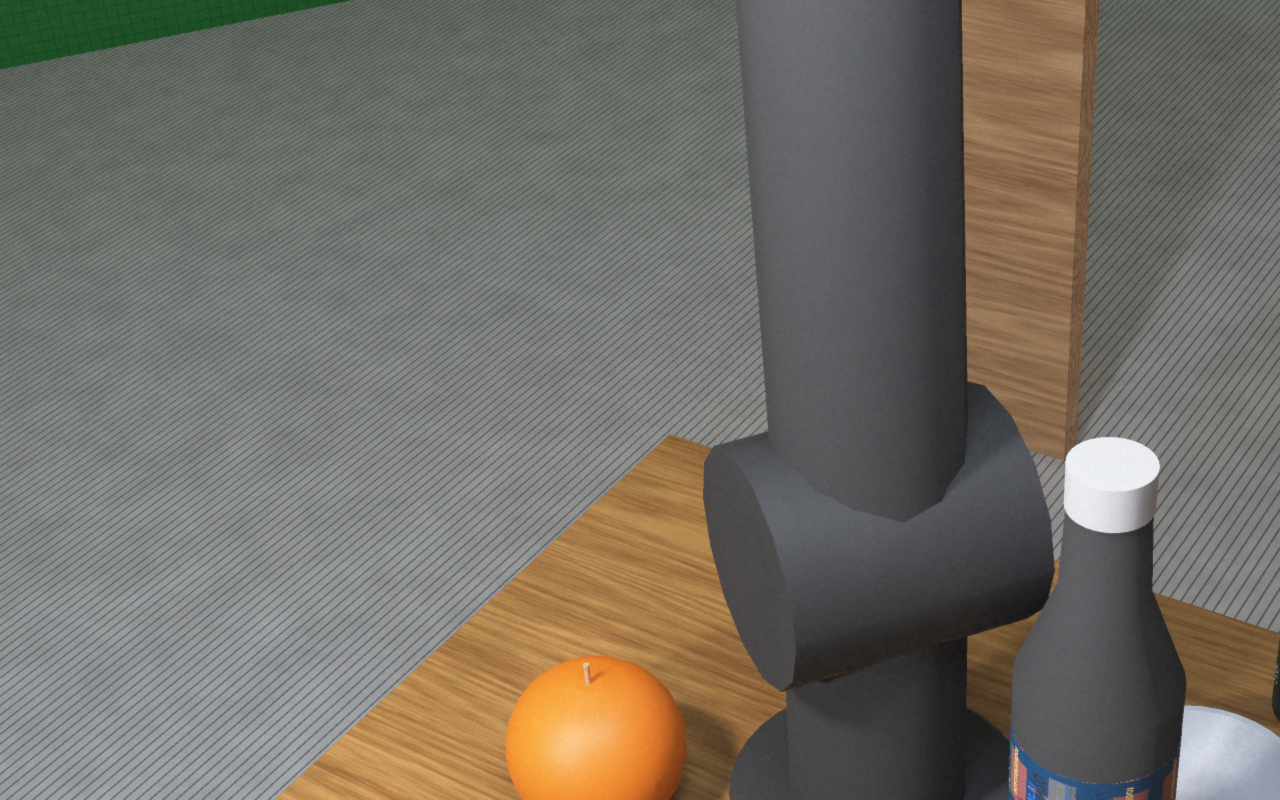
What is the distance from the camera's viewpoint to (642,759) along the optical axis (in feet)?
2.66

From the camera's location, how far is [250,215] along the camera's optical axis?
108.75 inches

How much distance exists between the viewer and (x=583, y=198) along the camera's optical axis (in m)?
2.72

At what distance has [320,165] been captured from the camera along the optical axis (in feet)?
9.42

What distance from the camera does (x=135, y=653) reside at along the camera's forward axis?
2005 millimetres

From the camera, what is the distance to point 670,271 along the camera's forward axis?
254.3 cm

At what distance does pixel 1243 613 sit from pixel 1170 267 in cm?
65.2

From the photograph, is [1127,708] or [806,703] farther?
[806,703]

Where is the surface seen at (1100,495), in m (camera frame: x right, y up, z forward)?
(0.149, -0.031, 0.644)

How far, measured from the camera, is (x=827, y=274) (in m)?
0.65

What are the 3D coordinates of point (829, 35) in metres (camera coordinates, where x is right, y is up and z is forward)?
(0.057, 0.111, 0.605)

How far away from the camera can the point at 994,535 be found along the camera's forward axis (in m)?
0.70

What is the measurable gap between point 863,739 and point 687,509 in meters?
0.29

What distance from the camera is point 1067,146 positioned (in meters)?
1.94

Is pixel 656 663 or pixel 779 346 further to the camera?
pixel 656 663

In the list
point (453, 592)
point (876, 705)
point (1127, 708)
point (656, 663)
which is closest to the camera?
point (1127, 708)

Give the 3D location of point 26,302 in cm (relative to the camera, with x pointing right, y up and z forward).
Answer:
(-80.3, 12.8, 261.2)

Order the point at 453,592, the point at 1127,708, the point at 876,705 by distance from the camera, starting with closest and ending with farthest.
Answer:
the point at 1127,708, the point at 876,705, the point at 453,592

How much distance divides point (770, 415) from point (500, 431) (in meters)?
1.58

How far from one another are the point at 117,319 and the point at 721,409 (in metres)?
0.82

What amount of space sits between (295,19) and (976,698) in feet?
8.68

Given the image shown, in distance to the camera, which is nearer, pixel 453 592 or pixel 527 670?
pixel 527 670

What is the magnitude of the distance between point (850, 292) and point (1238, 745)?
1.065 feet
